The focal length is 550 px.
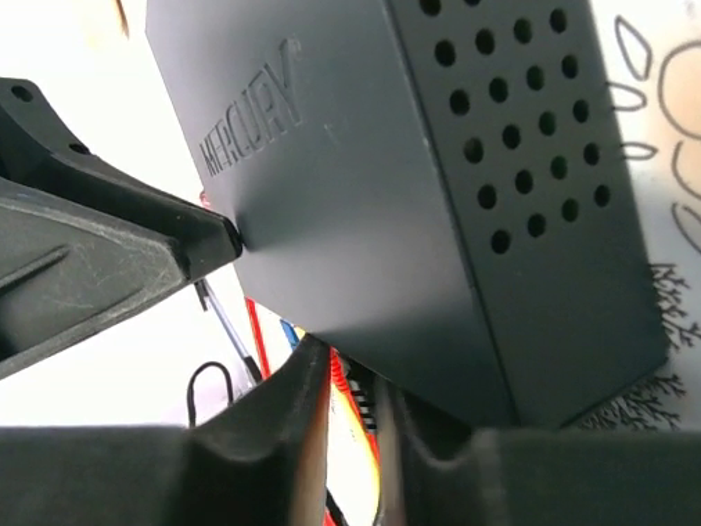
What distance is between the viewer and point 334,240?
9.2cm

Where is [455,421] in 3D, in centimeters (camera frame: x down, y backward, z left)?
(2.3, -7.8, -1.5)

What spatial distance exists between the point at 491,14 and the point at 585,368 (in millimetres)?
41

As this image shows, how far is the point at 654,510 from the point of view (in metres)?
0.03

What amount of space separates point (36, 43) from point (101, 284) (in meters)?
0.47

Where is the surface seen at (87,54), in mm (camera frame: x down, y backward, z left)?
(-157, -410, 197)

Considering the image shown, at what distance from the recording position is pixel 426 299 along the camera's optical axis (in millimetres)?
69

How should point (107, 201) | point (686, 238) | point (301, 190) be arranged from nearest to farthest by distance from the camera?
point (686, 238)
point (301, 190)
point (107, 201)

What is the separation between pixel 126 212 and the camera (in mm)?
178

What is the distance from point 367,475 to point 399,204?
0.22 meters

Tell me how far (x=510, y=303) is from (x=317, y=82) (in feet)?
0.13

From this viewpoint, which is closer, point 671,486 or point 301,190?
point 671,486

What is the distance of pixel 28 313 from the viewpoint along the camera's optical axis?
0.16m

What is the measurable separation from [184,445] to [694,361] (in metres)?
0.06

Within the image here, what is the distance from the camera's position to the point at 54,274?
6.14 inches

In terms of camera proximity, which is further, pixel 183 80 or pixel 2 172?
pixel 2 172

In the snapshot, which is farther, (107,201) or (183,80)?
(107,201)

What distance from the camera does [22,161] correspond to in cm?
19.2

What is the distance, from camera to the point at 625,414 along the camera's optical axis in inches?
3.13

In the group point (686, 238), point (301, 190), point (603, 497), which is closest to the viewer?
point (603, 497)

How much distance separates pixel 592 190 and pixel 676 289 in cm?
1.7

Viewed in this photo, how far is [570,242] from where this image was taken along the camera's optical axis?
0.198 ft

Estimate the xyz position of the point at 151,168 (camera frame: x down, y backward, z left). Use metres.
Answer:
(-0.103, -0.595, 0.216)
